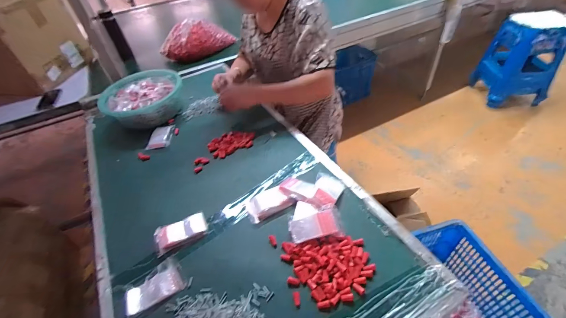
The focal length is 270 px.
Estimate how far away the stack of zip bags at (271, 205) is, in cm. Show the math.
Edges: (251, 221), (293, 199)
Physical size ≈ 11.8 cm
Size in pixels = √((293 - 251)² + (221 - 199)²) = 47 px
Depth = focal length · physical size / size in pixels = 270 · 11.8 / 47 = 67.8 cm
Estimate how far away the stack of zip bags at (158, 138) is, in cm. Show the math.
Edges: (145, 149), (174, 125)
Physical size ≈ 12.1 cm
Size in pixels = √((174 - 145)² + (149 - 125)²) = 38 px
Depth = focal length · physical size / size in pixels = 270 · 12.1 / 38 = 86.0 cm
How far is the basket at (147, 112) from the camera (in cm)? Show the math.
Edges: (97, 108), (182, 80)
Physical size ≈ 31.1 cm
Size in pixels = √((182 - 97)² + (108 - 80)²) = 89 px
Depth = focal length · physical size / size in pixels = 270 · 31.1 / 89 = 94.3 cm
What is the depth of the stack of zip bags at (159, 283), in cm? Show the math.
Edges: (125, 302), (180, 271)
Physical size ≈ 12.5 cm
Size in pixels = √((180 - 125)² + (302 - 271)²) = 63 px
Depth = focal length · physical size / size in pixels = 270 · 12.5 / 63 = 53.6 cm
